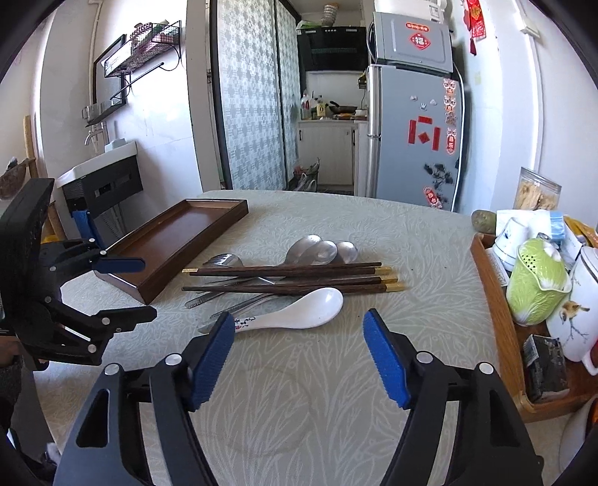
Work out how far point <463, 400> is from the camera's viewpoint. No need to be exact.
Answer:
Around 5 cm.
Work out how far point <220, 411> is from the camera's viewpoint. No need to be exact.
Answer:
Around 14 cm.
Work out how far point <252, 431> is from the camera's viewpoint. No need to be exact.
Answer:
Around 12 cm.
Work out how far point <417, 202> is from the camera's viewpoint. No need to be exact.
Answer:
Around 87 cm.
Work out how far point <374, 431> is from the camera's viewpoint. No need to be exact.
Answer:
Around 12 cm.
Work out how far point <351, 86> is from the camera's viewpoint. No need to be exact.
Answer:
Around 197 cm.
